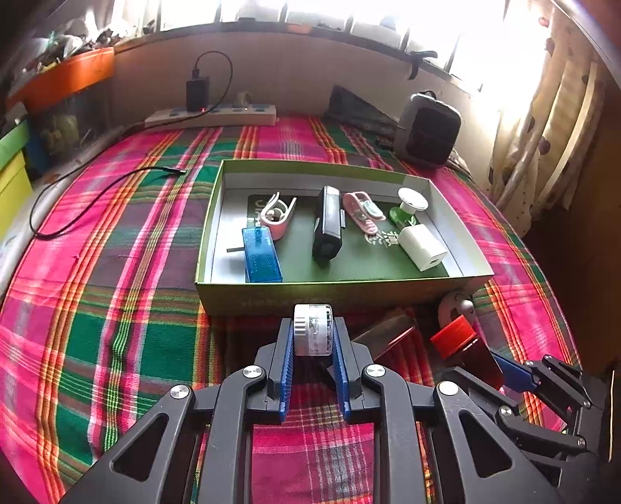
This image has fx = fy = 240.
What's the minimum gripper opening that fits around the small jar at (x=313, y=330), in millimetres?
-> 20 mm
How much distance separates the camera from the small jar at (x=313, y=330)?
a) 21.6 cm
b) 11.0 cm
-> b
